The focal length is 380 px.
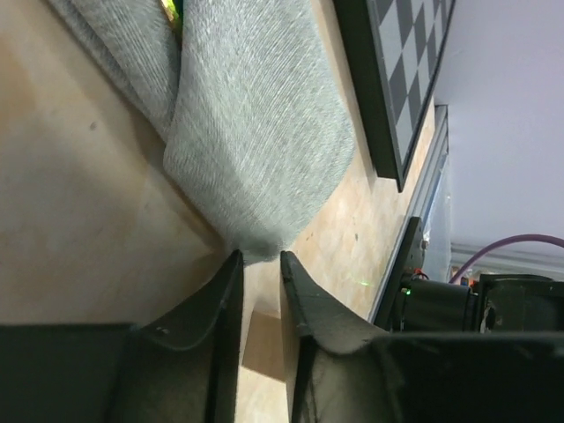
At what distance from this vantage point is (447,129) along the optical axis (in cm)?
57.9

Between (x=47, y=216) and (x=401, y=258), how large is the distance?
34.5 centimetres

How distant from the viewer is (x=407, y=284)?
1.204 feet

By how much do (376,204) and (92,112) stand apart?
255 millimetres

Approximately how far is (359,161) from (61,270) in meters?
0.213

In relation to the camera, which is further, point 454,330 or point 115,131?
point 454,330

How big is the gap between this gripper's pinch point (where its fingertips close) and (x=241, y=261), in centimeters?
1.8

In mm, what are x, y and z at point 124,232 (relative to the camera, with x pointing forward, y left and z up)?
(107, 45, -6)

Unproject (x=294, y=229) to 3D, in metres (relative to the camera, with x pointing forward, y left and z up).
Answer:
(0.150, -0.005, -0.007)

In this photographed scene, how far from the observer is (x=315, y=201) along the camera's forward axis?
0.514 feet

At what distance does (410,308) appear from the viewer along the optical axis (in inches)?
13.99

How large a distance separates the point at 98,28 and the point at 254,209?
6.8 cm

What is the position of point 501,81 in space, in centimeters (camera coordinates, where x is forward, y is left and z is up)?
(50.3, -28.4, 16.8)

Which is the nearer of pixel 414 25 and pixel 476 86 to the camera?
pixel 414 25

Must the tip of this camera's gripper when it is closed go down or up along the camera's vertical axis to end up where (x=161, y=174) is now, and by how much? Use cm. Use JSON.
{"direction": "up", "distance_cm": 3.1}

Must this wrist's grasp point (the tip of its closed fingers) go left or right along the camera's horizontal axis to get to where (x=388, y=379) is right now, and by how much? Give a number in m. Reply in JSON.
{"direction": "right", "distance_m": 0.017}

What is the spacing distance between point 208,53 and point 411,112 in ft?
0.786

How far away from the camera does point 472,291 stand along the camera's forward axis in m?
0.352

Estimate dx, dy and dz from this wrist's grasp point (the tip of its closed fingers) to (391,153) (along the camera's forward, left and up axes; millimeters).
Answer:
(123, -85, 60)

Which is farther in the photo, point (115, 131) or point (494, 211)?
point (494, 211)

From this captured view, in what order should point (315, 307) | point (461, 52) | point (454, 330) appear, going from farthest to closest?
1. point (461, 52)
2. point (454, 330)
3. point (315, 307)

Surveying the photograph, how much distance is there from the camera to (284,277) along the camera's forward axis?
118mm

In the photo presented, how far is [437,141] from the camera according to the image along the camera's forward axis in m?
0.517

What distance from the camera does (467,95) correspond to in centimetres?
53.2

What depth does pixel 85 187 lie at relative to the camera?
0.096 meters

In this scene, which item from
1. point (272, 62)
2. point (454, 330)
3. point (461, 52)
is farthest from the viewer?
point (461, 52)

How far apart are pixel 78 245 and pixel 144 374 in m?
0.069
